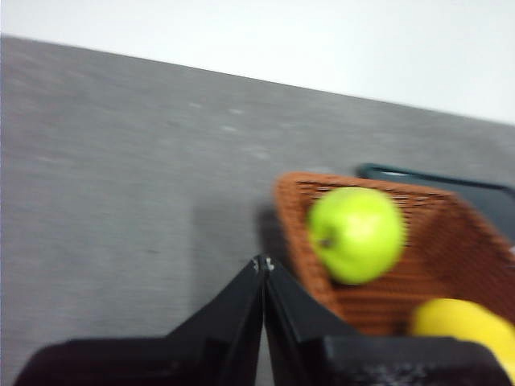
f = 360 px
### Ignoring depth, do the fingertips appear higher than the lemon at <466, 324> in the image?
Yes.

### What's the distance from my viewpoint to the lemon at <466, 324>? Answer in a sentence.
The lemon at <466, 324> sits about 21.5 cm away.

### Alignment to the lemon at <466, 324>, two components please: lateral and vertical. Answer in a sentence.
Move 11.9 cm right and 7.6 cm down to align with the lemon at <466, 324>.

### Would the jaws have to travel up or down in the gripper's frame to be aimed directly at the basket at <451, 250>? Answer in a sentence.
In gripper coordinates, pointing straight at the basket at <451, 250> requires the gripper to move down.

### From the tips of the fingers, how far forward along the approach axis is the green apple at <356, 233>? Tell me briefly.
Roughly 11.0 cm.

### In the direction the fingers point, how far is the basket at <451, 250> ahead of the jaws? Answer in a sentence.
It's 17.9 cm.

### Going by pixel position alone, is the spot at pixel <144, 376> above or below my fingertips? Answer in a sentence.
In the photo, the spot at pixel <144, 376> is below the fingertips.

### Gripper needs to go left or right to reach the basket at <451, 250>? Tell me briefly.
Easy: right.

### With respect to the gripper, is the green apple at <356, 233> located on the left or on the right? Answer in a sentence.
I'd say right.

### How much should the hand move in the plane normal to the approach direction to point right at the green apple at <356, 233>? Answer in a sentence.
The in-plane displacement from the gripper axis to the green apple at <356, 233> amounts to 6.3 cm right and 4.2 cm down.

